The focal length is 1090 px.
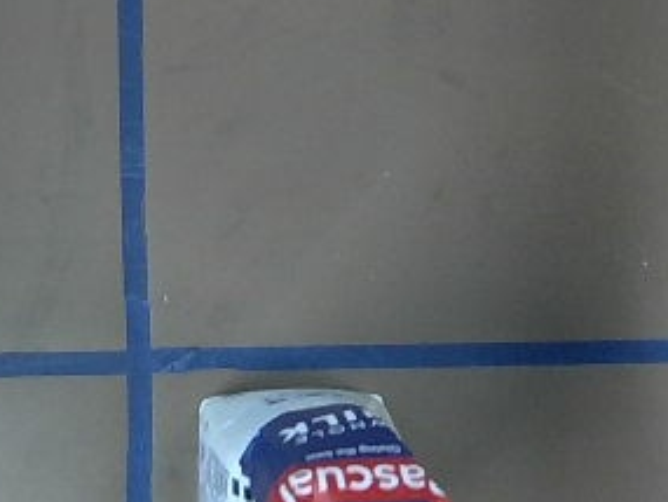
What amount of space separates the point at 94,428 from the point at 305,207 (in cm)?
12.5

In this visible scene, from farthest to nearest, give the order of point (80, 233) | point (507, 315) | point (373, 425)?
point (507, 315)
point (80, 233)
point (373, 425)

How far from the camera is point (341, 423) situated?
0.319m

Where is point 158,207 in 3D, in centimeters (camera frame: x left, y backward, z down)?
(7.1, -43.9, -1.8)

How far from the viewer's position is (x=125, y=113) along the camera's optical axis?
43.4 centimetres

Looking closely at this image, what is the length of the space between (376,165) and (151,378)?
127 mm

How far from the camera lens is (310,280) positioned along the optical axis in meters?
0.450

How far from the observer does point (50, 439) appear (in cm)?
43.9

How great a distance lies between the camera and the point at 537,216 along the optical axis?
46.2cm

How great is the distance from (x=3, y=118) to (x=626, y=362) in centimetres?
27.5

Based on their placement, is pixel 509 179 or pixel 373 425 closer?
pixel 373 425

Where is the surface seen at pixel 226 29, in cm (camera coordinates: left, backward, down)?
(4.3, -43.8, -8.9)

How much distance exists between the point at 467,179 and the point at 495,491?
130 mm

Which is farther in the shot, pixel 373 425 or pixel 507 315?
pixel 507 315

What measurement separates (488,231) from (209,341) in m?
0.123

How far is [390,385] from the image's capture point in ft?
1.501

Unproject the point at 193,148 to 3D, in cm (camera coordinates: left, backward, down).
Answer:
(5.7, -43.9, -4.1)

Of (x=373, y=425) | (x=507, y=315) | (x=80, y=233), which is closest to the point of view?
(x=373, y=425)

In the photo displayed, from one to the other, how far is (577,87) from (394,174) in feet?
0.270

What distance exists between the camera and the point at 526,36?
17.95 inches

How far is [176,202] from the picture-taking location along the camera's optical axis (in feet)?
1.443

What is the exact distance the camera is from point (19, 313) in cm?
43.3
